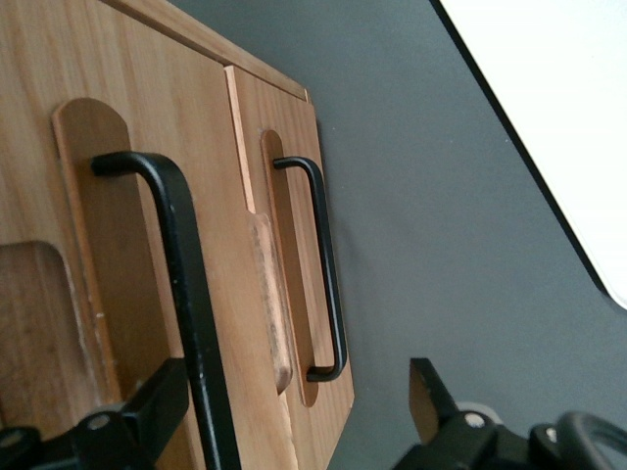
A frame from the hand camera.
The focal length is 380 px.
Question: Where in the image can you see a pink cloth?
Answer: no pink cloth visible

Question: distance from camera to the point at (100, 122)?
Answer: 0.137 m

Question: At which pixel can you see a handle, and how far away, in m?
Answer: (185, 294), 0.128 m

